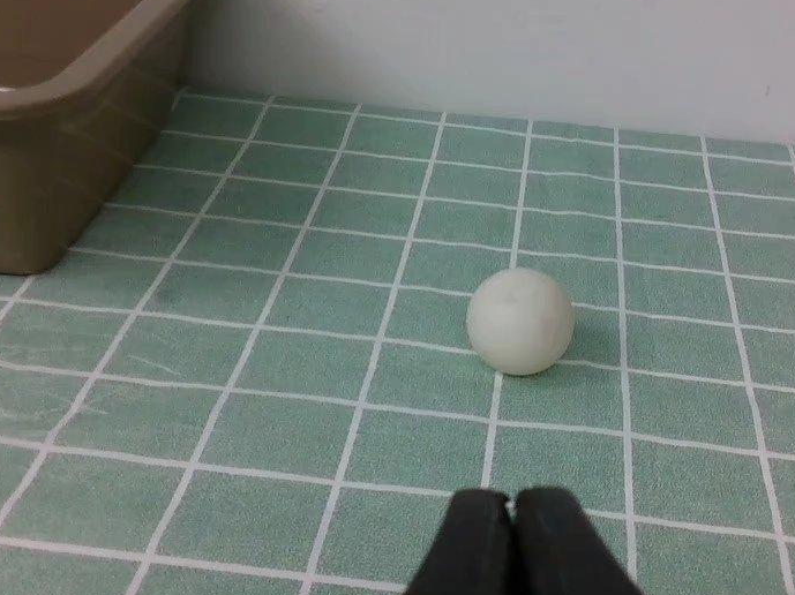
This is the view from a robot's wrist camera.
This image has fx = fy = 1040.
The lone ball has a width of 4.1 cm.
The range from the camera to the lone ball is 38.0 cm.
